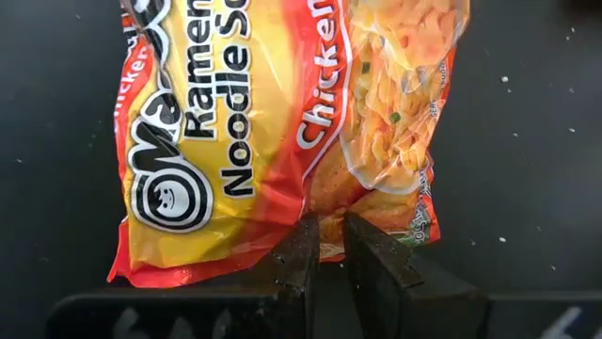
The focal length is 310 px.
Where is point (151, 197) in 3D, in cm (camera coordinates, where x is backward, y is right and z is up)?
(-8.1, -4.0, -0.7)

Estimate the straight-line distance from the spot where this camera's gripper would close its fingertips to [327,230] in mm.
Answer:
15

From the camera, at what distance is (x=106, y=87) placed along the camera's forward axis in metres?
0.109

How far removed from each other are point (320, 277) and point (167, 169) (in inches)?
2.78

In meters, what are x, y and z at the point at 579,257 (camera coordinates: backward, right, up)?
(-0.135, 0.124, -0.038)

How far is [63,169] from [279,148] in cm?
8.2

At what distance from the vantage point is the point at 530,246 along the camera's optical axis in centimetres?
13.2

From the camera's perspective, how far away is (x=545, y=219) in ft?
0.437

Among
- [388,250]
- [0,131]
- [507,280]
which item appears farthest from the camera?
[507,280]

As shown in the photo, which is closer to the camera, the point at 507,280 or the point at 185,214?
the point at 185,214

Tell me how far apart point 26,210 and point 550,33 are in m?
0.225

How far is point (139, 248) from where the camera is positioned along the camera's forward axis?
0.083m

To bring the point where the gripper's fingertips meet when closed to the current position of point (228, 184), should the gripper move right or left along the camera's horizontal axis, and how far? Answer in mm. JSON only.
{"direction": "left", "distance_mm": 31}

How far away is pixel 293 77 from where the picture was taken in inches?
3.19

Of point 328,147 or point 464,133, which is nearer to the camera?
point 328,147

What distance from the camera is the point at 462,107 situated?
130 mm

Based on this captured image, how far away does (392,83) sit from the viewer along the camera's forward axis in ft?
0.291

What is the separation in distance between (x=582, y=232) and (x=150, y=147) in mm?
178

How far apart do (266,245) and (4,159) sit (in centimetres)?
9.7

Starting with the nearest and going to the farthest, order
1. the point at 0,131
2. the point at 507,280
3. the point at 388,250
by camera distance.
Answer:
the point at 388,250 < the point at 0,131 < the point at 507,280

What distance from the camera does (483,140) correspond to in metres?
0.131

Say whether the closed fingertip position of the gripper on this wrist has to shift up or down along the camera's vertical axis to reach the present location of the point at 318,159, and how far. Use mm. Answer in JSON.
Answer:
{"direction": "up", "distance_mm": 23}

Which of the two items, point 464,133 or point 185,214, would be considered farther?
point 464,133

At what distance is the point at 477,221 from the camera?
0.128m

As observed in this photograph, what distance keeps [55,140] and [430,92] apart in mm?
127

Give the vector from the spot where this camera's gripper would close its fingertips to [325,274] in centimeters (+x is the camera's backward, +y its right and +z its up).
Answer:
(-0.9, -0.1, -2.1)

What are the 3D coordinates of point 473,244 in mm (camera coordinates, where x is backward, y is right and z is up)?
(-128, 72, -30)
